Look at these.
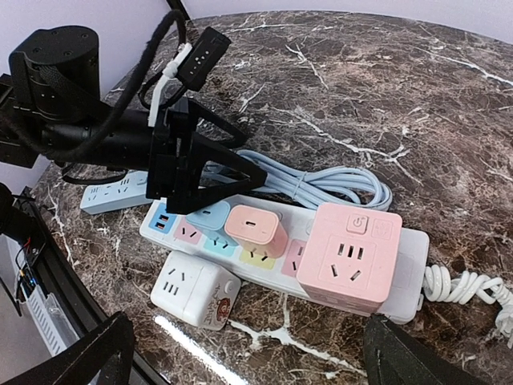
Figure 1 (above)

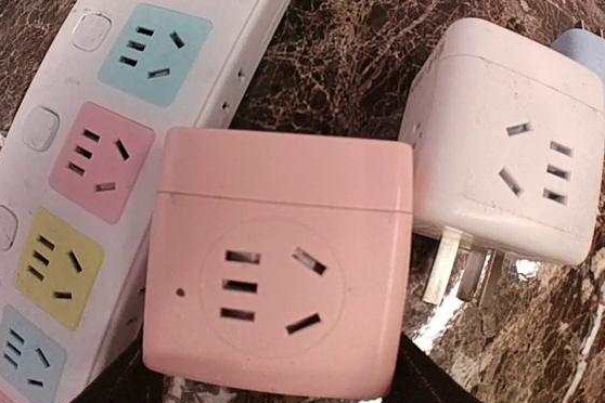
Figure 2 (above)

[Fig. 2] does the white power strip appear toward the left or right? left
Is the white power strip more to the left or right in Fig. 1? left
